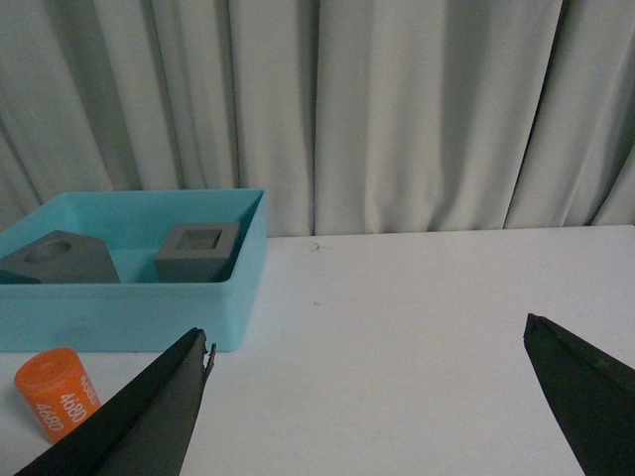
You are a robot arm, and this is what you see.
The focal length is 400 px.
If x runs from the photo's left edge rightward, is the square-recess cube at (196, 253)'s x minus the orange cylinder at (54, 384)'s x positive?
1: yes 2: no
-> 1
Suppose each object is pasted where the other one was. Is the orange cylinder at (54, 384) now to the left or right of the square-recess cube at (196, 253)?
1: right 2: left
-> 1
If an editor dragged the two together until they overlapped, respecting occlusion by depth, which of the square-recess cube at (196, 253) or the orange cylinder at (54, 384) would get covered?
1: the square-recess cube 2: the orange cylinder
-> 1
